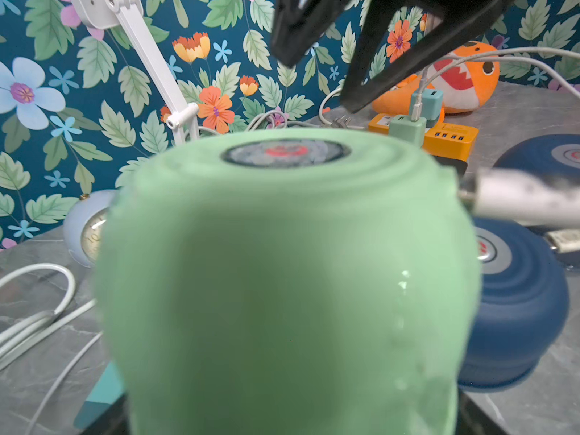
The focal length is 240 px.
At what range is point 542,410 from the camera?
15.5cm

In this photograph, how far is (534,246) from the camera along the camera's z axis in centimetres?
11.7

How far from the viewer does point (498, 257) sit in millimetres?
116

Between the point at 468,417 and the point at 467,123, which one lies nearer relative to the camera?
the point at 468,417

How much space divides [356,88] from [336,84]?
18.89 inches

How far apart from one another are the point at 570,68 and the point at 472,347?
68.3 cm

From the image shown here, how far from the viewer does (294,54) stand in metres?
0.10

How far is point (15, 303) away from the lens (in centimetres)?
32.2

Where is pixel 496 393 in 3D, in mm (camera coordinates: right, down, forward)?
(147, 117, 166)

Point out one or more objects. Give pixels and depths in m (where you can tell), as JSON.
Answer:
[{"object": "green grinder", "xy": [286, 263]}, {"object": "white cable plug", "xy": [527, 203]}, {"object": "orange power strip", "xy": [452, 138], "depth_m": 0.354}]

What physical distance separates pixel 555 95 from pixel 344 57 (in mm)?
414

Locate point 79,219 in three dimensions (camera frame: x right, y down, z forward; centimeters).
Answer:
(-21.5, 0.2, 25.7)

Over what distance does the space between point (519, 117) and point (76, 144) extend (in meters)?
0.76

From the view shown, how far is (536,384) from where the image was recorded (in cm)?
16.5

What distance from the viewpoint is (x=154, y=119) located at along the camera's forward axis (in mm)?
441

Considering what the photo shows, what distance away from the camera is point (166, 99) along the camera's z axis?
0.28m

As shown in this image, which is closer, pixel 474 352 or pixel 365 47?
pixel 474 352

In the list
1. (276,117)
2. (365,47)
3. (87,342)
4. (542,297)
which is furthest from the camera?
(276,117)
